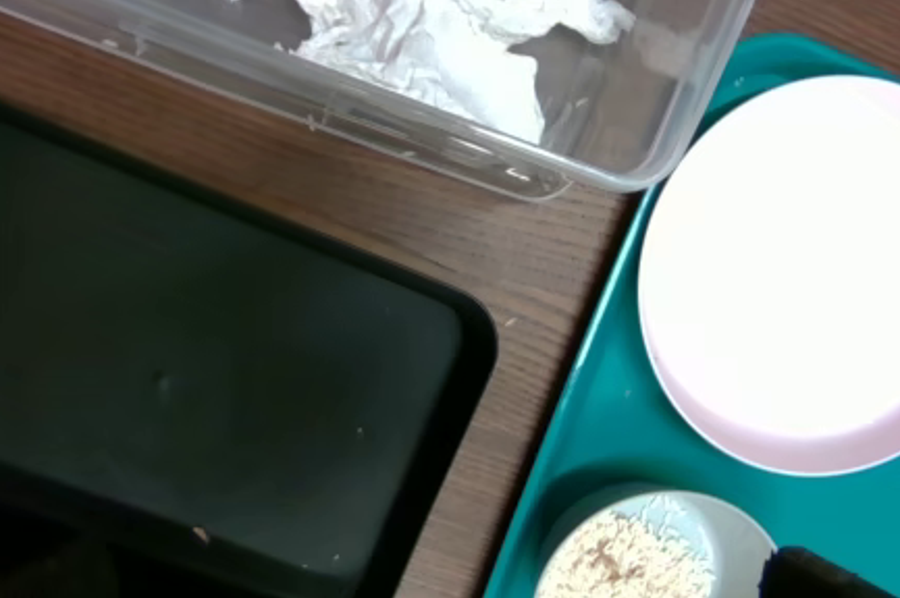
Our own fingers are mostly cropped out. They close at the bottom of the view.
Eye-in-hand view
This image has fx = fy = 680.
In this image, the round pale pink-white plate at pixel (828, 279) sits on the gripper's right.
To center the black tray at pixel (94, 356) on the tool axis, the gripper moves 16.0 cm to the left and 7.4 cm down.
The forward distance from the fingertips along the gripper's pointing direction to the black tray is 20.4 cm.
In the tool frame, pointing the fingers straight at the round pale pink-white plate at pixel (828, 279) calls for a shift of 19.1 cm to the right and 4.9 cm down.
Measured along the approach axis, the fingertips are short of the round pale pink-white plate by 23.8 cm.
